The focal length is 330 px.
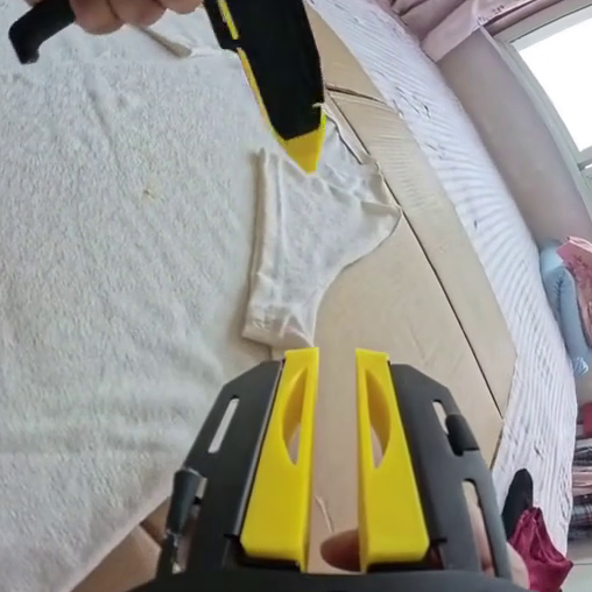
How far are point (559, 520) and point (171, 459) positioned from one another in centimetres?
125.4

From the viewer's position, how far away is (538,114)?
5.545 feet

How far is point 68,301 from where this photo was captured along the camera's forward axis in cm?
19.6

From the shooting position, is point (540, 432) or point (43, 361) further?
point (540, 432)

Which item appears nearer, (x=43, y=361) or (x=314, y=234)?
(x=43, y=361)

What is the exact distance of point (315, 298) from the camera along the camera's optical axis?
0.330 meters

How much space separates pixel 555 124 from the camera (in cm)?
167.1

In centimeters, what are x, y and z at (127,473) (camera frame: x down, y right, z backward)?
(10.6, -11.1, -17.3)

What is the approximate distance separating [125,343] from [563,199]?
2.581 m

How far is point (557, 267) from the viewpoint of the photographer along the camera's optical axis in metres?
1.478

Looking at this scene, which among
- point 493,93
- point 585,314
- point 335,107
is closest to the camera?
point 335,107

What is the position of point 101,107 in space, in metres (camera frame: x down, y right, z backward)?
(-0.184, -0.185, -0.261)

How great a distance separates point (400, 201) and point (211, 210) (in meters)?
0.396

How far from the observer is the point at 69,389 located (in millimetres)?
175

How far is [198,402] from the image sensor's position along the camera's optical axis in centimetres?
22.4

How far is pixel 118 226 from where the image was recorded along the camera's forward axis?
0.781 feet

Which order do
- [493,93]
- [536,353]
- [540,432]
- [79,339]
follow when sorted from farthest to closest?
[493,93] > [536,353] > [540,432] > [79,339]

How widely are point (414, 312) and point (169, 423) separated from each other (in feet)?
1.241

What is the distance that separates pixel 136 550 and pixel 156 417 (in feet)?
0.297

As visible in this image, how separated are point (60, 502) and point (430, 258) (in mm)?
611

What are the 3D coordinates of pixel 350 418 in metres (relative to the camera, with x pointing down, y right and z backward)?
(0.122, 0.054, -0.309)

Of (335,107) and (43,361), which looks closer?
(43,361)

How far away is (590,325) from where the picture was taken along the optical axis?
1438mm
